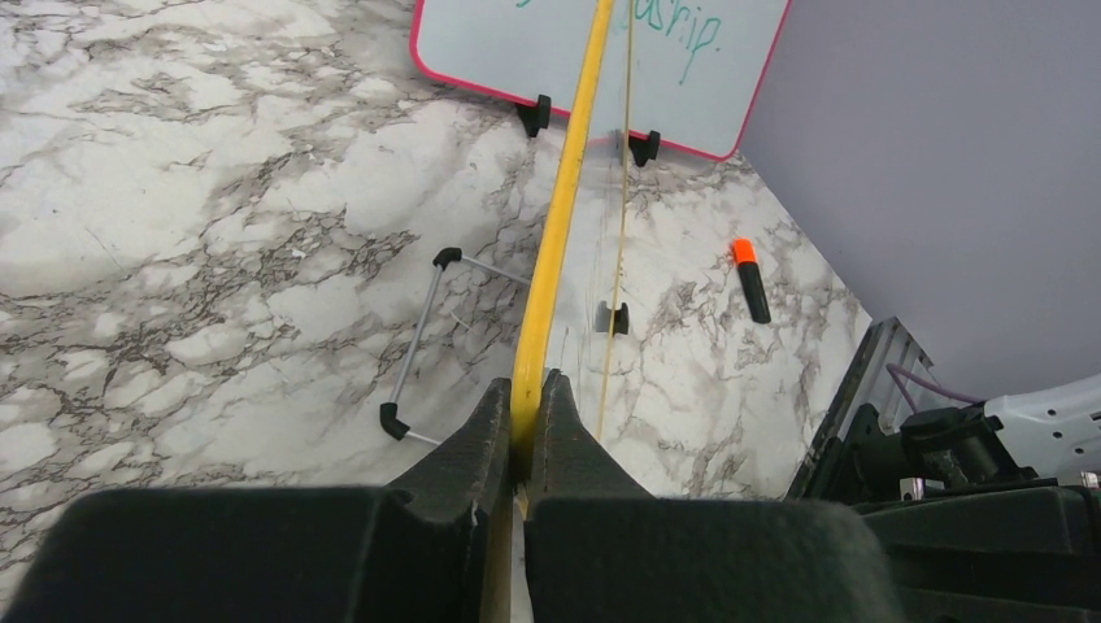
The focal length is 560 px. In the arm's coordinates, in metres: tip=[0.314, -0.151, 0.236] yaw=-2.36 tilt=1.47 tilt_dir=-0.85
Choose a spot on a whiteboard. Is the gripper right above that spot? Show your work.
Whiteboard: pixel (495, 46)
Spot straight below the gripper: (341, 543)
Gap right in the picture ≈ 0.039 m
Gap up in the picture ≈ 0.417 m
Picture right, in the arm's axes = (cos(yaw), sin(yaw)) = (cos(-2.36), sin(-2.36)) = (-0.710, -0.704)
Picture up, in the arm's axes = (-sin(yaw), cos(yaw)) = (0.704, -0.710)
Move = gap right * picture right + gap up * picture up = 0.039 * (-0.710, -0.704) + 0.417 * (0.704, -0.710) = (0.266, -0.324) m
New position = tip + move = (0.314, -0.151) + (0.266, -0.324) = (0.580, -0.475) m
Length of the move = sqrt(0.266^2 + (-0.324)^2) = 0.419 m
Lined up (within 0.02 m)? 0.419 >= 0.02, so no
